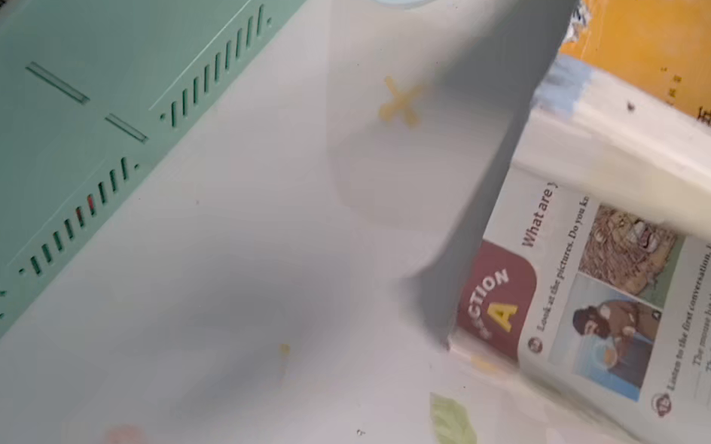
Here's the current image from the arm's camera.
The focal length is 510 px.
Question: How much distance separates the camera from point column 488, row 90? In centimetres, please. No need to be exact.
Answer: 22 centimetres

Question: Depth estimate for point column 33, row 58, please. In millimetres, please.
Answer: 166 millimetres

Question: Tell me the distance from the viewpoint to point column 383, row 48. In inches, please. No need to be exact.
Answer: 9 inches

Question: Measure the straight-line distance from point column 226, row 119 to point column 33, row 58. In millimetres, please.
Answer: 83 millimetres

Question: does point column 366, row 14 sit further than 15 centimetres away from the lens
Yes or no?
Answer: Yes

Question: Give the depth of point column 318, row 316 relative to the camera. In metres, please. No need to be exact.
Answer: 0.22 metres

